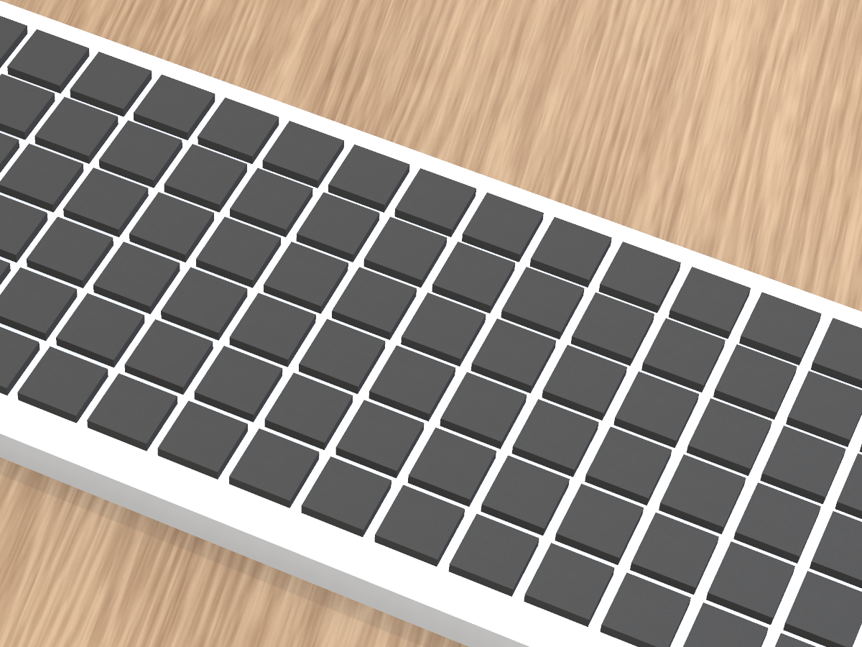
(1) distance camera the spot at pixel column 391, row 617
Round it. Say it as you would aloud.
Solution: sixty-two centimetres
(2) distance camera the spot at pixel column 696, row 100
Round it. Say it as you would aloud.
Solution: seventy-four centimetres
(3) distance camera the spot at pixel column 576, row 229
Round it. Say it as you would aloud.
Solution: sixty-eight centimetres
